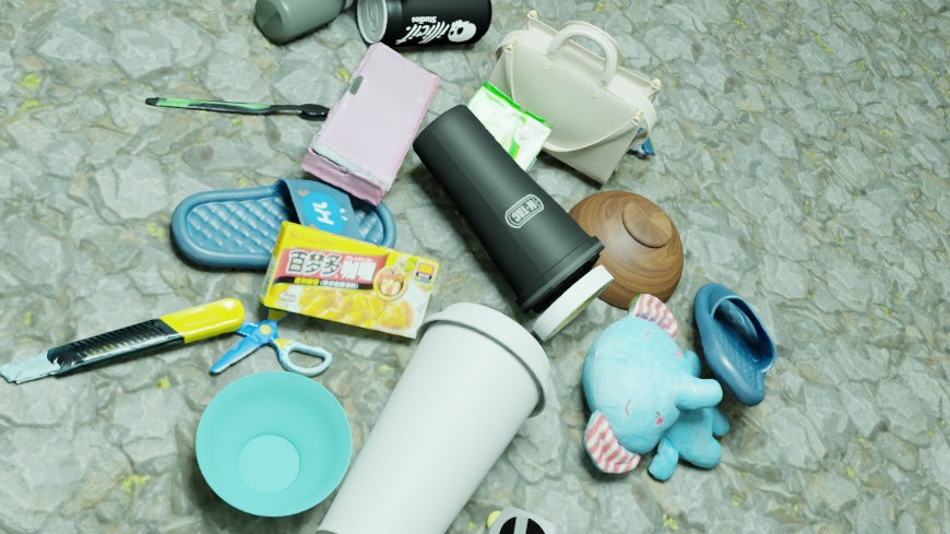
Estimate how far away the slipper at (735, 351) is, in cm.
104.6
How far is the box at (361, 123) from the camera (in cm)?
105.6
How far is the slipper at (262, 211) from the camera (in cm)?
94.9
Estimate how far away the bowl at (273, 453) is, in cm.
80.9
